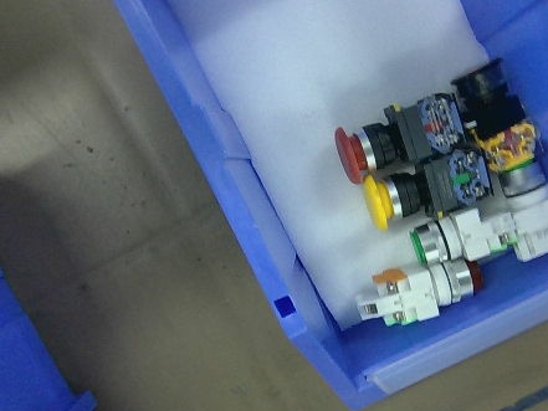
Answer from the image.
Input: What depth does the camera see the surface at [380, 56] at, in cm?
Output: From the viewpoint of this photo, the surface at [380, 56] is 38.0 cm away.
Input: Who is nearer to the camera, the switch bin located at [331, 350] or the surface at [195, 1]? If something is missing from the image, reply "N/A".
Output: Of the switch bin located at [331, 350] and the surface at [195, 1], the lower depth value goes to the switch bin located at [331, 350].
